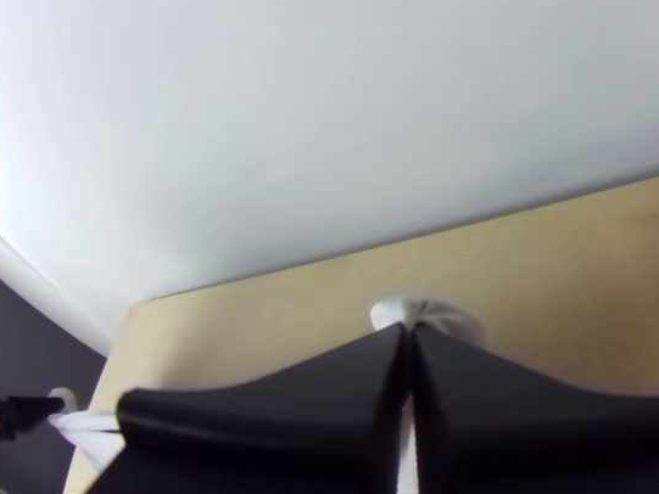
Along the optical axis, what's the offset from pixel (146, 397) to pixel (180, 383)? Roughly is fine. 47 cm
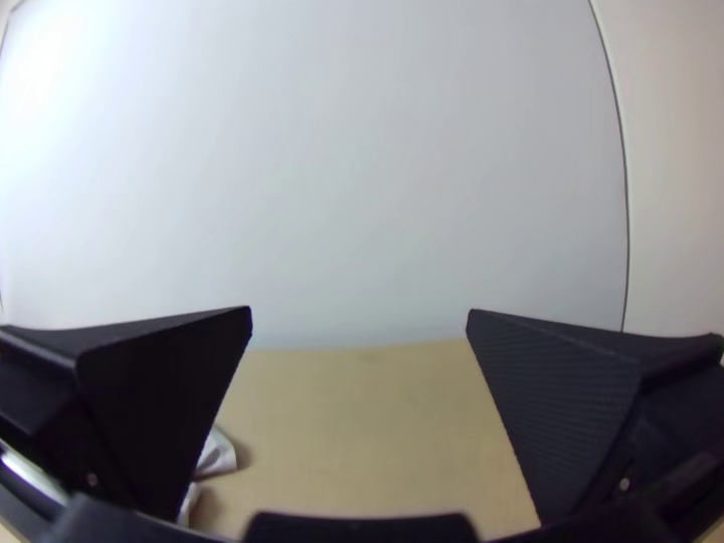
Along the optical axis, what's the offset from pixel (407, 469) to pixel (492, 246)? Roughly is fine. 29 cm
